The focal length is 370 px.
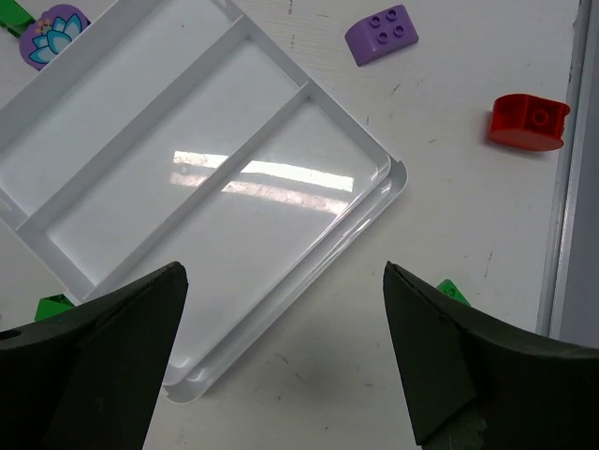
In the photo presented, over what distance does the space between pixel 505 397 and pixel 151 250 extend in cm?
31.6

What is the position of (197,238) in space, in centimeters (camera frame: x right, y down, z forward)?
(-9.2, 0.7, 33.0)

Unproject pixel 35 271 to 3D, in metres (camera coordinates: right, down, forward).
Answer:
(-0.240, 0.037, 0.329)

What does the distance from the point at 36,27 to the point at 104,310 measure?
13.11 inches

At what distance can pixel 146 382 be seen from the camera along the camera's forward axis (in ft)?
0.369

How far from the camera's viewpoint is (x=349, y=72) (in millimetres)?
343

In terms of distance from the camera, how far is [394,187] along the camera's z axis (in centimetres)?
30.6

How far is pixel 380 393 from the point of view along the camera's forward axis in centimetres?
33.3

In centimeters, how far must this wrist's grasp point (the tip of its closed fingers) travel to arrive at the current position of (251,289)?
18.7

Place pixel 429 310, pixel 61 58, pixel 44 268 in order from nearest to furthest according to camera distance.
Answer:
1. pixel 429 310
2. pixel 61 58
3. pixel 44 268

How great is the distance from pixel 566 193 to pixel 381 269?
19.6cm

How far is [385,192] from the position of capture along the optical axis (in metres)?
0.319

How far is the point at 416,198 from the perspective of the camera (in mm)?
340

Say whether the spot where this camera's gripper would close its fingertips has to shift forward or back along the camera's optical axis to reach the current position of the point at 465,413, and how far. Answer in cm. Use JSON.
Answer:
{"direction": "back", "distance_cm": 7.2}

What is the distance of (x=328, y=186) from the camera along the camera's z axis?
13.15 inches

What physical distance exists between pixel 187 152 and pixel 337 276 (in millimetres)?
177

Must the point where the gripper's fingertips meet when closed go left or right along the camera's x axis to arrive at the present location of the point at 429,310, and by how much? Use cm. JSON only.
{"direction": "right", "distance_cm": 4.1}

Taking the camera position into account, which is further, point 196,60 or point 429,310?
point 196,60

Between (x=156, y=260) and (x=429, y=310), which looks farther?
(x=156, y=260)

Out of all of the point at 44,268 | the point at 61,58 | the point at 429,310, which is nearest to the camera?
the point at 429,310

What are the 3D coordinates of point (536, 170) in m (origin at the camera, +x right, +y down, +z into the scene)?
(0.225, -0.057, 0.345)

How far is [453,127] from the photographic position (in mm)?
344

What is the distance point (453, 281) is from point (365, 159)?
0.139m

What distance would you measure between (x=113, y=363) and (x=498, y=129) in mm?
340

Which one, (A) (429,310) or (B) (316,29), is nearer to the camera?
(A) (429,310)

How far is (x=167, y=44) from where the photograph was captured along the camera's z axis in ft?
1.103

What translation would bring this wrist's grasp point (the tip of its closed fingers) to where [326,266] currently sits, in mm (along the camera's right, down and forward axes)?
(29, 15, 171)
